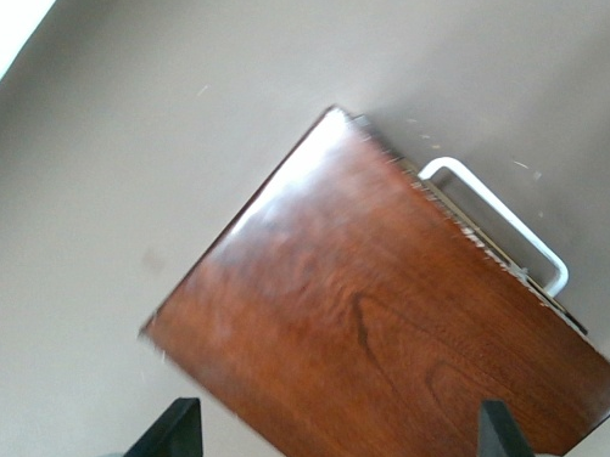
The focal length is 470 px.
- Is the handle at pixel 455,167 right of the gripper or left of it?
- right
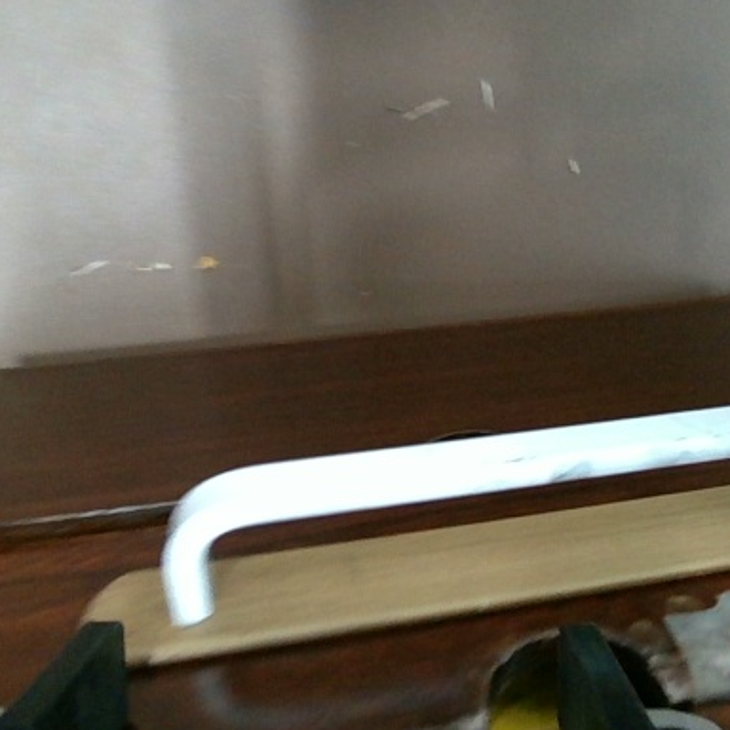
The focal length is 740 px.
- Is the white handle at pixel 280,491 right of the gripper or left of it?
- left
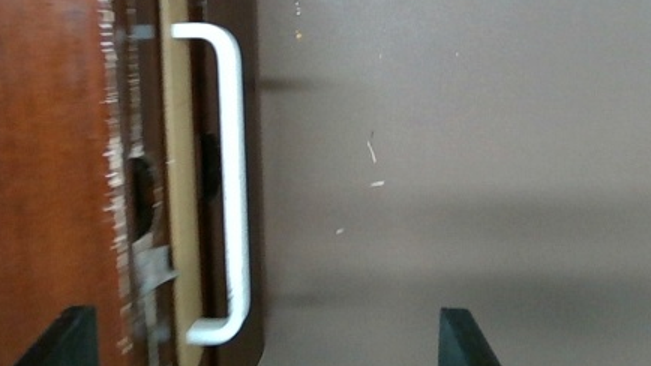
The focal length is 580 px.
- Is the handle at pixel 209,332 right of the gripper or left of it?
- left
